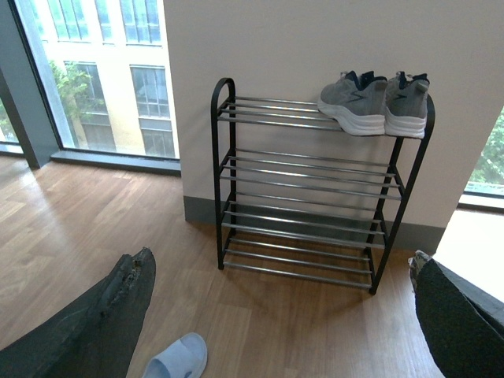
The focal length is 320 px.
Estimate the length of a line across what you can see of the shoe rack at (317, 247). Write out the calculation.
Physical span ~ 47.9 cm
Edges: (213, 178), (409, 196)
Span in pixels = sqrt((409 - 213)**2 + (196 - 178)**2) = 197 px
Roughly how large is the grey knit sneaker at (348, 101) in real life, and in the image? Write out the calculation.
Physical span ~ 13.7 cm
Edges: (318, 100), (384, 104)
Span in pixels = sqrt((384 - 318)**2 + (104 - 100)**2) = 66 px
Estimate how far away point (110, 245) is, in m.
1.060
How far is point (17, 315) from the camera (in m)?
0.846
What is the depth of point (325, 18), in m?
0.711
